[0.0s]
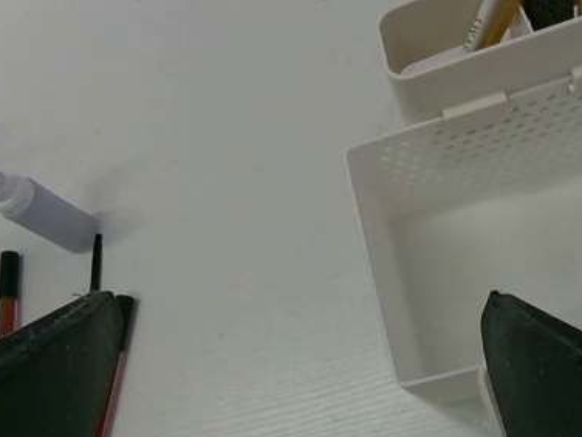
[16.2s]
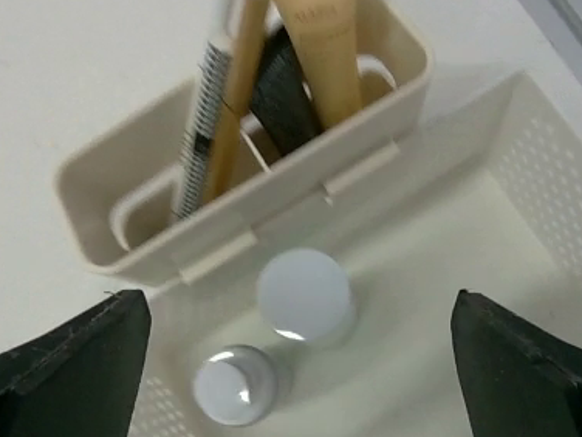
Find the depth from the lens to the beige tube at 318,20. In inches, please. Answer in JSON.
{"answer_in": 7.3}
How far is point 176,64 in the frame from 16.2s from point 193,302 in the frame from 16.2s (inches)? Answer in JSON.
{"answer_in": 6.1}
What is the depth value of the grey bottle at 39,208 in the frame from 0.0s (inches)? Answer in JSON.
{"answer_in": 16.2}
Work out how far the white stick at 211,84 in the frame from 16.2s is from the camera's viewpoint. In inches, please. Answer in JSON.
{"answer_in": 7.4}
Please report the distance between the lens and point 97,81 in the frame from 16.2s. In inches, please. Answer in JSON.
{"answer_in": 13.9}
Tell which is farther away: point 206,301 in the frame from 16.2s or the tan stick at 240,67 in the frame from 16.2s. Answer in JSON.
{"answer": "point 206,301 in the frame from 16.2s"}
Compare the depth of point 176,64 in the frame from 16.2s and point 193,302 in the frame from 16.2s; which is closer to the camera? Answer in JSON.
{"answer": "point 193,302 in the frame from 16.2s"}
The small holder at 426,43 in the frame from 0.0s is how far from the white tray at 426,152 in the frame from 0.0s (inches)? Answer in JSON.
{"answer_in": 2.1}
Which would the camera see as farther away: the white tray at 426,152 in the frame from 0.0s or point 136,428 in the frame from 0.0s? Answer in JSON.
{"answer": "point 136,428 in the frame from 0.0s"}
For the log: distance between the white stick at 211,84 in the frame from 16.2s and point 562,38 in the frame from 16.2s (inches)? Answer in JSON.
{"answer_in": 9.7}
